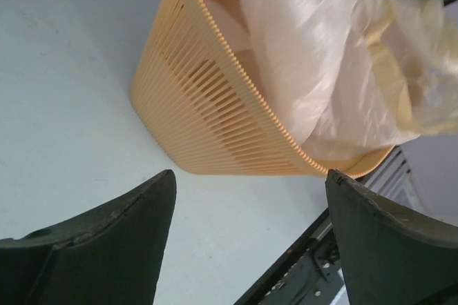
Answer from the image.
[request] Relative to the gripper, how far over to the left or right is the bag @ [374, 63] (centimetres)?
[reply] Best guess: 11.1 centimetres to the right.
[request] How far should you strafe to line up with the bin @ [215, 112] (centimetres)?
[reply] Close to 3.2 centimetres to the left.
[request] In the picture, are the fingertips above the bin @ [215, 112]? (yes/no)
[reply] No.
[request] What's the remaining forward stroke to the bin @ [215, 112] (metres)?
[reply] Roughly 0.106 metres.
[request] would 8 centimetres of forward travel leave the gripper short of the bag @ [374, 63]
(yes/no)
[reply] yes
